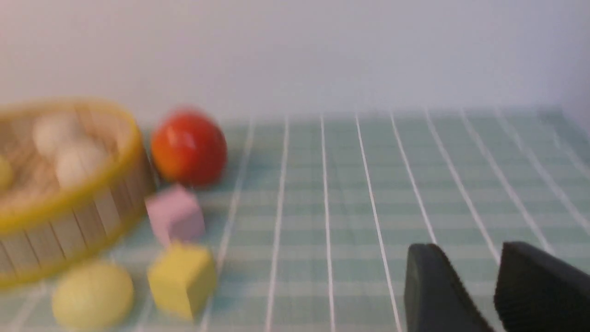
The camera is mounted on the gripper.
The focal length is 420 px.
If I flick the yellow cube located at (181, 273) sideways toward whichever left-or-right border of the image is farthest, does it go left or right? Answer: right
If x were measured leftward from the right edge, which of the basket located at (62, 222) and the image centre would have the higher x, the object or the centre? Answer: the object
